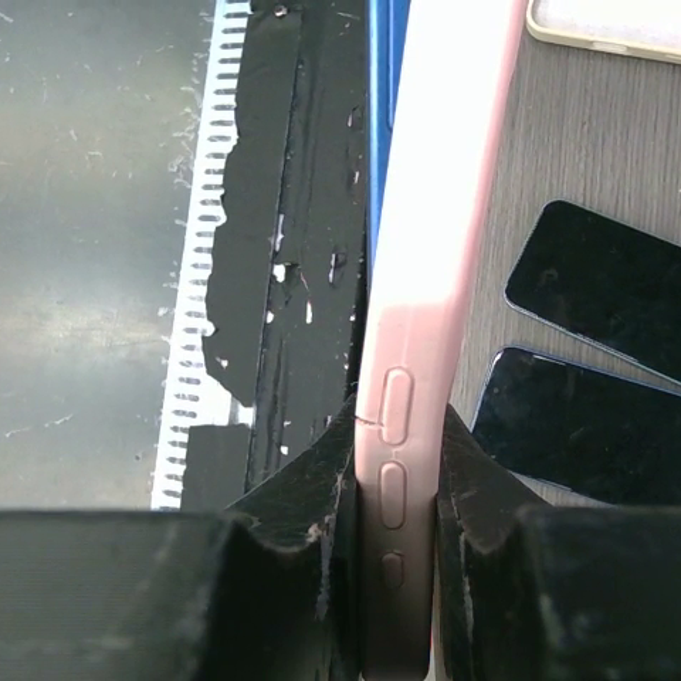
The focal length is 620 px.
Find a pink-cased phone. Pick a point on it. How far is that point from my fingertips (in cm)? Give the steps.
Where the fingertips would meet: at (400, 412), depth ≈ 14.9 cm
Pink-cased phone: at (461, 34), depth ≈ 6.8 cm
Forward = object depth - fingertip depth = 6.8 - 14.9 = -8.1 cm
Right of the fingertips ≈ 0.8 cm
Down from the fingertips ≈ -5.1 cm
Straight-line distance = √(forward² + right² + down²) = √((-8.1)² + 0.8² + (-5.1)²) = 9.6 cm
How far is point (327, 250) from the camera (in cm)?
39.7
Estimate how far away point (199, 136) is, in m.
0.42
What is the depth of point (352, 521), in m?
0.09
